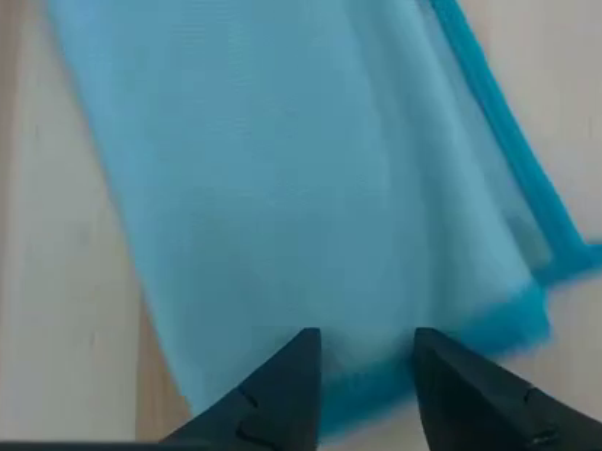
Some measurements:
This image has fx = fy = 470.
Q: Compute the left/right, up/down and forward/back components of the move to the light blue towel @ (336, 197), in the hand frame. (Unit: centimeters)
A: 0.7 centimetres to the left; 3.0 centimetres up; 2.3 centimetres forward.
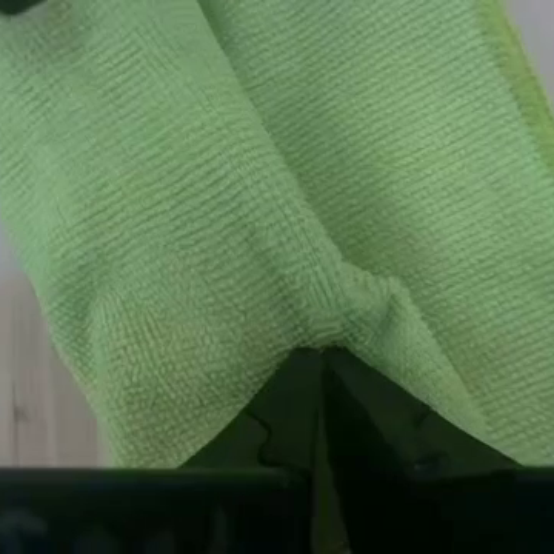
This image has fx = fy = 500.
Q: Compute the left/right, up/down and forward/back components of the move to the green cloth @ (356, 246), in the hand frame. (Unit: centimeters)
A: 0.9 centimetres to the right; 2.2 centimetres up; 1.6 centimetres forward.
